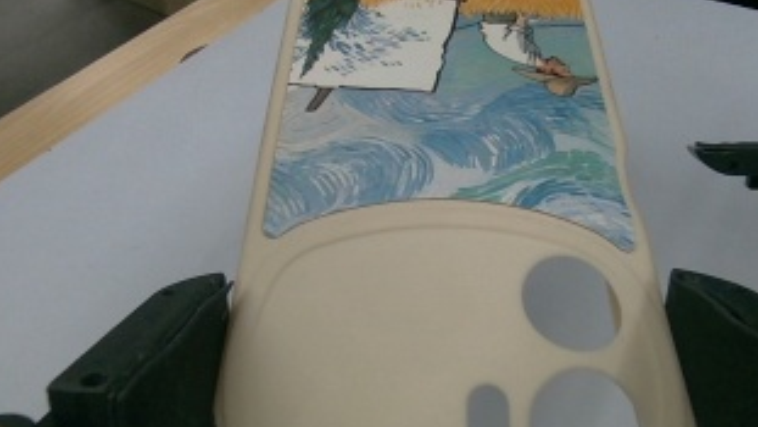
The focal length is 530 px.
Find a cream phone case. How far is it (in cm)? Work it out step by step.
Location: (442, 186)
Opposite edges: (242, 267), (651, 267)
Size in the image = 651 - 242 = 409 px
True size ≈ 6.8 cm
Distance = focal length * true size / size in the image = 530 * 6.8 / 409 = 8.8 cm
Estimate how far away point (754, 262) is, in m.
0.270
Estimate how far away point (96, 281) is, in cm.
28.4
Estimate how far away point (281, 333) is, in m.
0.083
